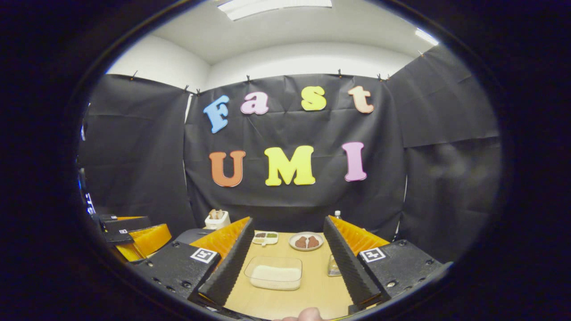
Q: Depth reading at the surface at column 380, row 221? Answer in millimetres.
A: 877 mm
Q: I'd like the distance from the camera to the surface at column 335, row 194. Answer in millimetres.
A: 955 mm
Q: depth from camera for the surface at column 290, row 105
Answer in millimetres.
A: 1035 mm
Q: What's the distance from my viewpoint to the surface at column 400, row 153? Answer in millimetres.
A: 869 mm
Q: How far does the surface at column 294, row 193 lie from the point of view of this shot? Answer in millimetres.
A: 997 mm
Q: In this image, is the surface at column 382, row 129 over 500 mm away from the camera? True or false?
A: true
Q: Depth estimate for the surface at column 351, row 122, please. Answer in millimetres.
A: 982 mm
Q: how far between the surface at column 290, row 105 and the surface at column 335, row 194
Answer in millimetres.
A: 825 mm
